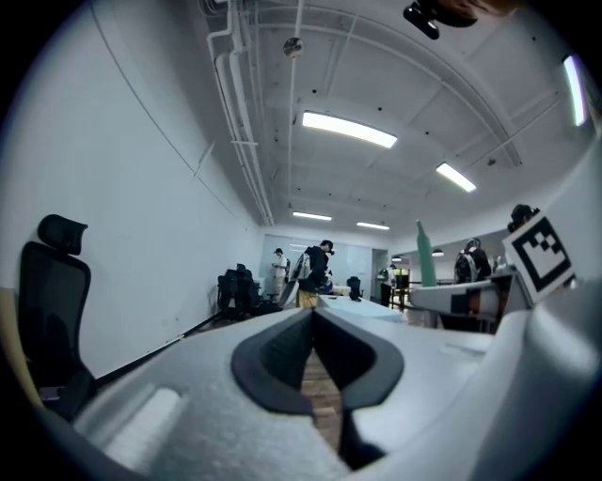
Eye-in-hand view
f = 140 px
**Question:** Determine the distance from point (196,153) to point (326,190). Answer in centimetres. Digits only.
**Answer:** 371.5

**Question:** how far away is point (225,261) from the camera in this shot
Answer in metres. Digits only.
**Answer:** 2.736

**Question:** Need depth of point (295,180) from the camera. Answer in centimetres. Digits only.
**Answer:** 408.5

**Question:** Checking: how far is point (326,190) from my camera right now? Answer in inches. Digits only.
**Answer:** 174.5

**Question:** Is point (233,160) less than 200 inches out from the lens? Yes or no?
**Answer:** Yes

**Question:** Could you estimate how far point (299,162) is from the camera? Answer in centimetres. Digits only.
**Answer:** 321.0

